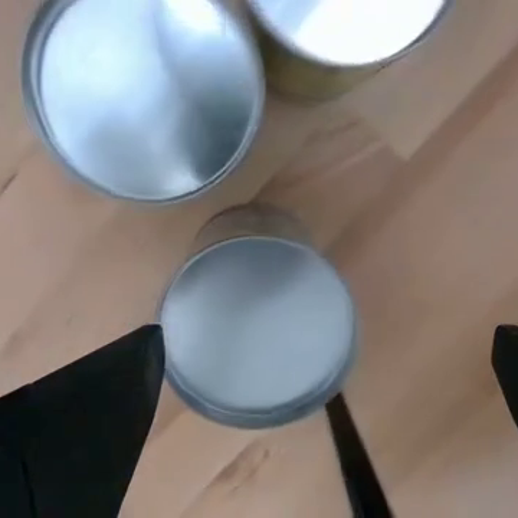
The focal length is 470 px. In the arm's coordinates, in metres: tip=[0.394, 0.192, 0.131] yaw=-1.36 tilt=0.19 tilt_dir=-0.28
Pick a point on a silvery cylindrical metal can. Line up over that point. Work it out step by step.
Silvery cylindrical metal can: pixel (258, 310)
Going straight down, the gripper lands at: (314, 296)
Gap right in the image ≈ -0.017 m
Gap up in the image ≈ -0.004 m
Image right, in the arm's axes = (cos(yaw), sin(yaw)) = (cos(-1.36), sin(-1.36)) = (0.209, -0.978)
Image up, in the arm's axes = (-sin(yaw), cos(yaw)) = (0.978, 0.209)
Move = gap right × image right + gap up × image up = -0.017 × (0.209, -0.978) + (-0.004) × (0.978, 0.209) = (-0.007, 0.016) m
New position = tip + move = (0.394, 0.192) + (-0.007, 0.016) = (0.387, 0.208) m
Distance to move = √((-0.007)² + 0.016²) = 0.017 m
Lined up to begin with (within 0.02 m)? 0.017 < 0.02, so yes
